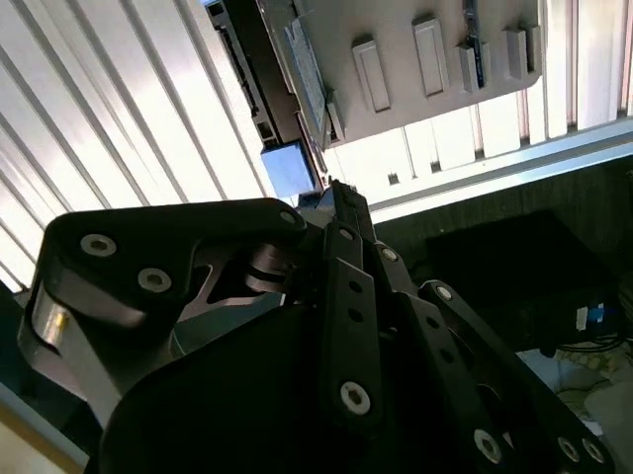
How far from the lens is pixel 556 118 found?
1.088 ft

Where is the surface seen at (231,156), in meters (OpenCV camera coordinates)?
(-0.077, -0.071, 0.361)

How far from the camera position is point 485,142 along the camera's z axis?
1.131ft

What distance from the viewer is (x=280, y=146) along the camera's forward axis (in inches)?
7.57

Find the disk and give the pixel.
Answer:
[308, 77]

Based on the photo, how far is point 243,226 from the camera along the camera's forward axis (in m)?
0.104

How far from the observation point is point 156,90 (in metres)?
0.330

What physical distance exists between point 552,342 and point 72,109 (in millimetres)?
1311

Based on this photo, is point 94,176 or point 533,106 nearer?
point 533,106

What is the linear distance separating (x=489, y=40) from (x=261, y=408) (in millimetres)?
321

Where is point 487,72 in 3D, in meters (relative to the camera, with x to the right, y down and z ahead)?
(0.126, -0.118, 0.285)

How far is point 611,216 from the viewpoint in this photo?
1.266m

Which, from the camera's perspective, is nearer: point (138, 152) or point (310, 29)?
point (310, 29)

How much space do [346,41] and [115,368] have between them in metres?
0.291

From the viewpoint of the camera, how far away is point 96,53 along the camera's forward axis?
0.316 metres

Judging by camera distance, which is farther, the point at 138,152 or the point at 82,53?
the point at 138,152

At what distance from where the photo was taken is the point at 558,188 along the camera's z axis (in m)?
1.232

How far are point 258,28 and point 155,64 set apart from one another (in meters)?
0.195
